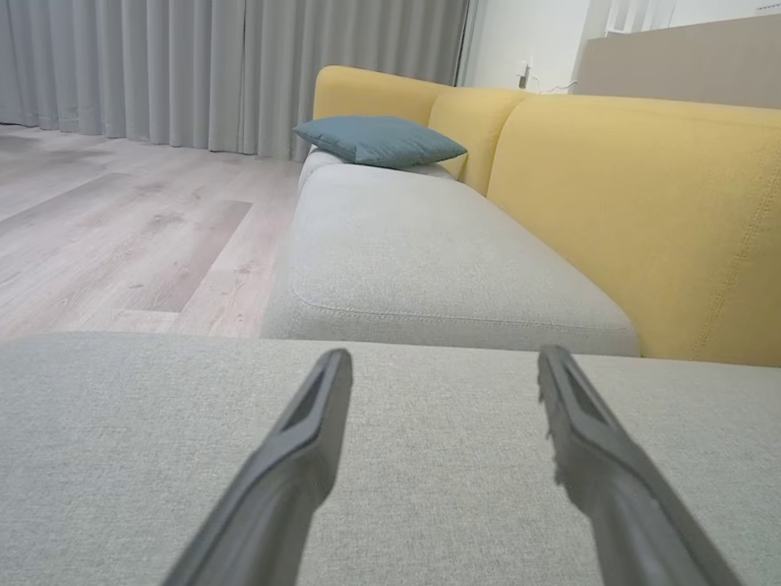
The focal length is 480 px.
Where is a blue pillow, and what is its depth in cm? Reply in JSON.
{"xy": [387, 143], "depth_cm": 163.4}
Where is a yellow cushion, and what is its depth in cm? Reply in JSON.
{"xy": [723, 212], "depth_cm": 66.8}
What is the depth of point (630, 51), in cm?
145.9
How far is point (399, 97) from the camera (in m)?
2.67
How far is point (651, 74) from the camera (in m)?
1.36
